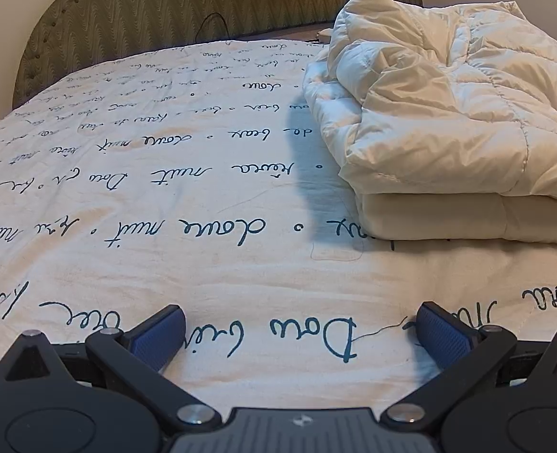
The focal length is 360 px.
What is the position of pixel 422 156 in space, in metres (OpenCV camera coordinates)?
(0.063, -0.031, 0.145)

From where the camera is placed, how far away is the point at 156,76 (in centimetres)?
51.5

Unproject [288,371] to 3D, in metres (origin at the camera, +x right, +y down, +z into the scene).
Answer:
(0.003, 0.053, 0.125)

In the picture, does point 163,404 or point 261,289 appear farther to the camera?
point 261,289

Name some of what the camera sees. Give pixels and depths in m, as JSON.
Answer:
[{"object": "bedspread", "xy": [124, 211], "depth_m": 0.213}]

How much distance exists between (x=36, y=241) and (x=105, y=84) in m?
0.446

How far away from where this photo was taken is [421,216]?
0.162m

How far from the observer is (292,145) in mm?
271

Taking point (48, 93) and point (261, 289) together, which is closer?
point (261, 289)

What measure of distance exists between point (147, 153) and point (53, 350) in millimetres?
230

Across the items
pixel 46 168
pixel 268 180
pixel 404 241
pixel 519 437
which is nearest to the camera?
pixel 519 437

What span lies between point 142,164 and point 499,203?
246 mm

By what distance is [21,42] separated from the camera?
679mm

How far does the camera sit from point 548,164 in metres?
0.137

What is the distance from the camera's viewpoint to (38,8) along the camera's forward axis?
26.27 inches

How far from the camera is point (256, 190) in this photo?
0.222 m

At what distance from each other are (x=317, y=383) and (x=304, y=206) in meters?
0.110

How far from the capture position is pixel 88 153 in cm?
29.1
